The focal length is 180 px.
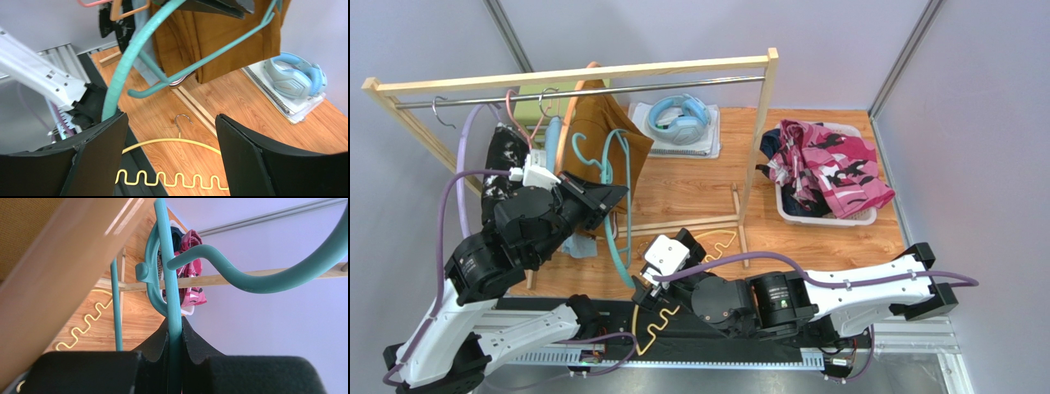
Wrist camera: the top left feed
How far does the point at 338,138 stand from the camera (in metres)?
0.60

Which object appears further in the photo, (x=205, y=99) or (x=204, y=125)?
(x=205, y=99)

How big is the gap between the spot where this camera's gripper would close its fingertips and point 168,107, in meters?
0.41

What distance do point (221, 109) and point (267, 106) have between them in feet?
0.58

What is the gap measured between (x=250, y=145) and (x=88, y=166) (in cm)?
7.7

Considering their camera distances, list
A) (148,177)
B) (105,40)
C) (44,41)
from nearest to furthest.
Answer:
(148,177), (44,41), (105,40)

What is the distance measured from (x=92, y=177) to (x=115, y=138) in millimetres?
34

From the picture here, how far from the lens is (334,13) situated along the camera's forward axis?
57.2 centimetres

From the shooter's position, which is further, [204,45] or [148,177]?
[148,177]

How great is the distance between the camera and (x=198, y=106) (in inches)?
21.75

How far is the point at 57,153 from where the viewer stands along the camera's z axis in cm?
6.3

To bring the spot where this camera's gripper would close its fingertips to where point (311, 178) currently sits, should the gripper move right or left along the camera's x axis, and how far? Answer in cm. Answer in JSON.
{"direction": "right", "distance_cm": 4.1}

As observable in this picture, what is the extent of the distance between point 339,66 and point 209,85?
18.34 inches

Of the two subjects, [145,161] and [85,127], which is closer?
[85,127]

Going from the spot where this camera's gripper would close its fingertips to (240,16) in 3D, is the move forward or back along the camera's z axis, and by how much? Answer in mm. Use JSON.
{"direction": "forward", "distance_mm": 31}

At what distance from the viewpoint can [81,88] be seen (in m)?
0.36

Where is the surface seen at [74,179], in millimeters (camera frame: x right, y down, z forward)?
(-39, 34, 71)

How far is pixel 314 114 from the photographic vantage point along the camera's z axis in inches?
25.23

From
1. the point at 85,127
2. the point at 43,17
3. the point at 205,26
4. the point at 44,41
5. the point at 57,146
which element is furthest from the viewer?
the point at 44,41

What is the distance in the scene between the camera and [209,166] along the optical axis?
1.582 feet

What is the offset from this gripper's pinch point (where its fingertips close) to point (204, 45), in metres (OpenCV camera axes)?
(0.061, -0.113, 0.173)

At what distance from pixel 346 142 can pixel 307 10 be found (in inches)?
18.88

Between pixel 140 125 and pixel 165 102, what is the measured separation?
0.11m

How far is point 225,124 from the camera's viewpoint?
0.12m

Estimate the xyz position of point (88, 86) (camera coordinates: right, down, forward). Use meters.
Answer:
(-0.177, -0.022, 0.370)

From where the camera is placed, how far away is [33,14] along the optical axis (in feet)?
1.63

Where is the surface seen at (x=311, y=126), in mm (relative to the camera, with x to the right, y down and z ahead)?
(487, 104, 610)
